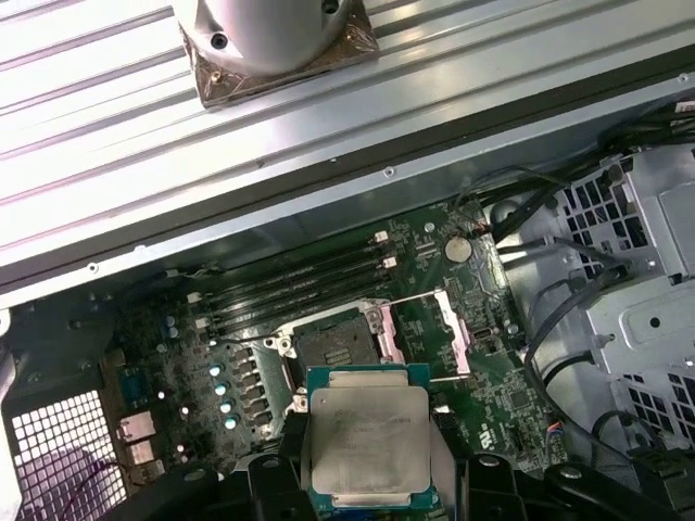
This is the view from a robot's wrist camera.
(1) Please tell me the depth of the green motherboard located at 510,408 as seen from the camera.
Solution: 32.6 cm.
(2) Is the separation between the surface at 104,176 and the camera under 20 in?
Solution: Yes.
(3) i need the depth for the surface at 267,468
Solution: 11.0 cm.
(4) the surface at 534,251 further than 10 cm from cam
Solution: Yes.
